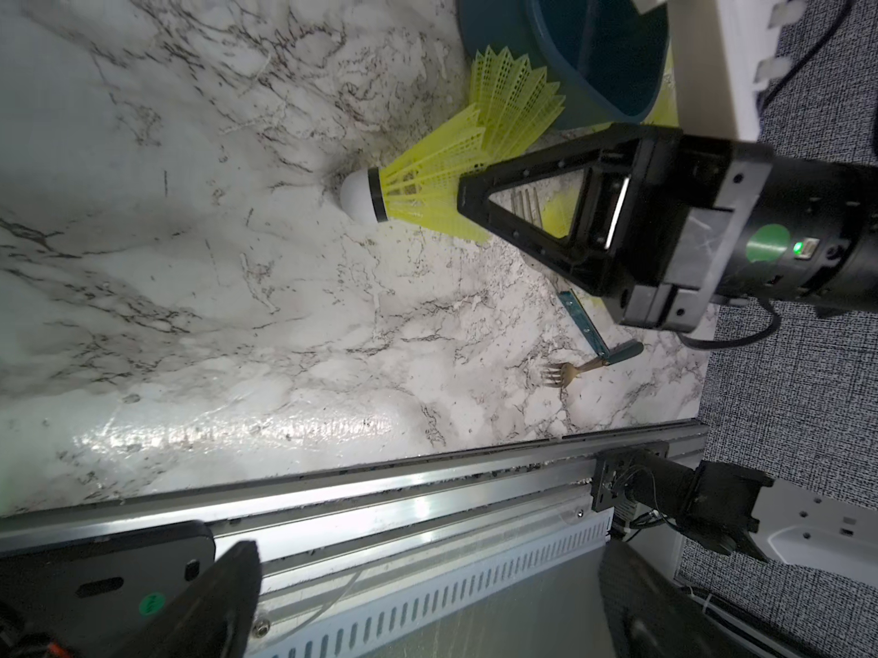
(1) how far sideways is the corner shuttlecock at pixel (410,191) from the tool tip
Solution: left 6 millimeters
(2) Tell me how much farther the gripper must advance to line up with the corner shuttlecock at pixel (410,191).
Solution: ~150 millimeters
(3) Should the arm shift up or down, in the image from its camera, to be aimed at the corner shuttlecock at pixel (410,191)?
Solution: up
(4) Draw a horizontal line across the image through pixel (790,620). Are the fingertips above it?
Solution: yes
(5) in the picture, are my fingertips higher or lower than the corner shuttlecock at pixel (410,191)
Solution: lower
